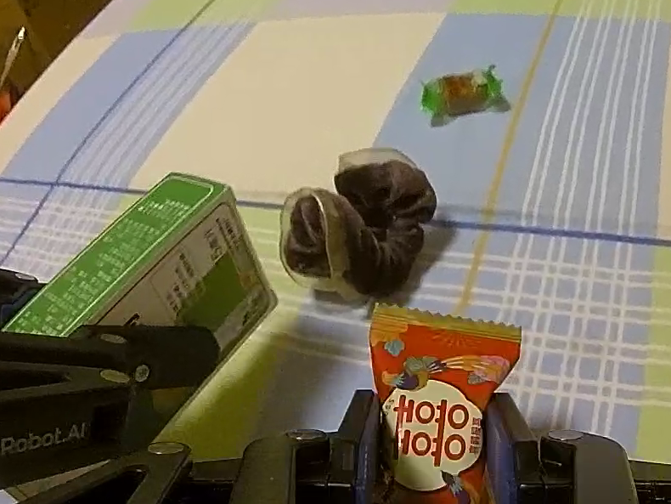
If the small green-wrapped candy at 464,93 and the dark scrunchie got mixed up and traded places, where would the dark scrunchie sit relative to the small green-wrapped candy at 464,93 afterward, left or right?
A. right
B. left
A
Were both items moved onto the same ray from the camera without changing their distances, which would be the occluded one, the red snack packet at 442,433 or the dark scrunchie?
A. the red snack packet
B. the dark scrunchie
B
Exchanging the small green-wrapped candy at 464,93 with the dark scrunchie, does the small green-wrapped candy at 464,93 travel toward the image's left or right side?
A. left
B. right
A
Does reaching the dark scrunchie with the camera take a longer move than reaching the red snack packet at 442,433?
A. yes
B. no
A
